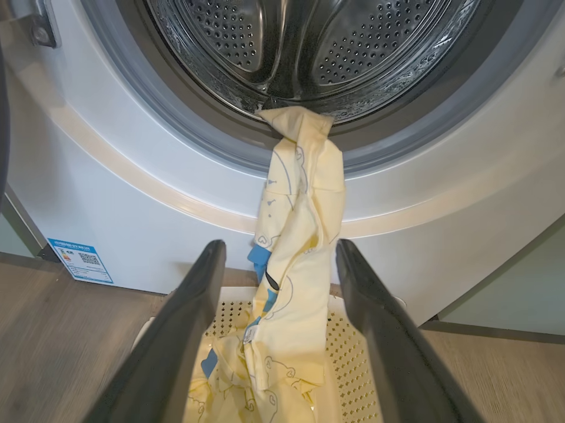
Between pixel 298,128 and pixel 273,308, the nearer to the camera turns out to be pixel 298,128.
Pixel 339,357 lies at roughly 426 millimetres from the camera.
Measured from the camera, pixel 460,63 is 215 millimetres away.
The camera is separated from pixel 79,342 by 448 millimetres.
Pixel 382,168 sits 278 millimetres from the camera.
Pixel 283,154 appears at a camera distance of 271 millimetres.
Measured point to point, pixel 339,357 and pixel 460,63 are 396 millimetres apart.
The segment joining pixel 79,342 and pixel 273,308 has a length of 354 millimetres.
